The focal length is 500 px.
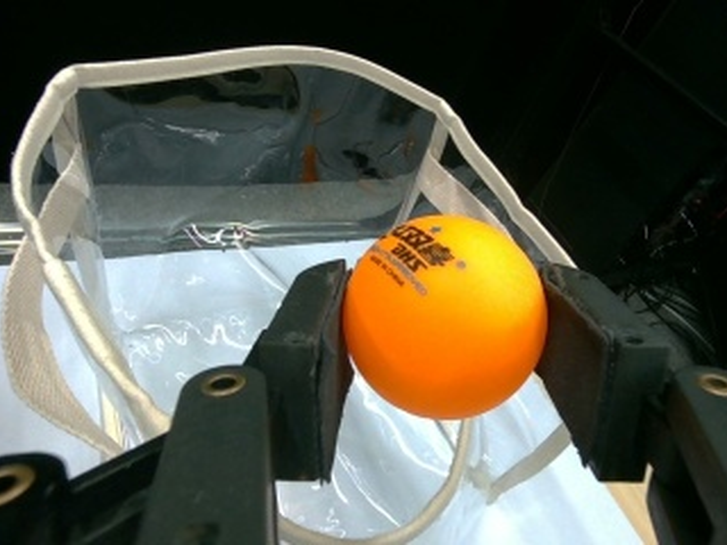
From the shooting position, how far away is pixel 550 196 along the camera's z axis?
1.483m

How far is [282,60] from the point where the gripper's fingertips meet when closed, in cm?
23.0

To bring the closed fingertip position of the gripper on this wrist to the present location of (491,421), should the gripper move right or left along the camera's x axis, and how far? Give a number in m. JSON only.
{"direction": "right", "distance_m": 0.091}

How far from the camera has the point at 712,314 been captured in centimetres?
157.9

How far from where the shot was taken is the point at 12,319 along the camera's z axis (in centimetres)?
19.1

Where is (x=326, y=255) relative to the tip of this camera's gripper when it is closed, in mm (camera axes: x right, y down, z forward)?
(-53, -23, 378)

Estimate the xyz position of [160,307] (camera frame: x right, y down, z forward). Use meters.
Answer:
(-0.156, 0.027, 0.395)

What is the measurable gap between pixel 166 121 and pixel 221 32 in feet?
2.825

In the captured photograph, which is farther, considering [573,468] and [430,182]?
[573,468]

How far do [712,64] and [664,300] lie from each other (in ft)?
2.830

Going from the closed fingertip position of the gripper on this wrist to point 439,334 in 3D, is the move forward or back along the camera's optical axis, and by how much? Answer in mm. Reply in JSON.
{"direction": "back", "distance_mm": 40}

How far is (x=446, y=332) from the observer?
0.071m

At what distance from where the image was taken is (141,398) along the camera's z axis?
127mm

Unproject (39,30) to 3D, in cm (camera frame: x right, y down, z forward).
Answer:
(-57.7, -43.4, 92.5)

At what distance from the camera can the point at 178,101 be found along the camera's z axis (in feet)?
0.939

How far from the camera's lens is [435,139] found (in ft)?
1.045

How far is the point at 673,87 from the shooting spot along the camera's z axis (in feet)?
3.235

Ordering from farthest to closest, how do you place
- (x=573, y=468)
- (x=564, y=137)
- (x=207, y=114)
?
(x=564, y=137)
(x=573, y=468)
(x=207, y=114)

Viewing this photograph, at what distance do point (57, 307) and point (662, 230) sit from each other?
1.789 m

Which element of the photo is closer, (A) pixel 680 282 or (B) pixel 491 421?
(B) pixel 491 421

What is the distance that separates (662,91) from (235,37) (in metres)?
0.920

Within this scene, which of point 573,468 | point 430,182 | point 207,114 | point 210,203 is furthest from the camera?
point 573,468

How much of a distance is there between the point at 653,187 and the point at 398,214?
1291mm

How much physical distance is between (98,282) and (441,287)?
0.303m

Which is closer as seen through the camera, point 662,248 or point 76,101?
point 76,101

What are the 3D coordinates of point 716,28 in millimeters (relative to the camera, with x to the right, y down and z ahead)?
(829, -574, 1087)

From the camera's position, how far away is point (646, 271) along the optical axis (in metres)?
1.660
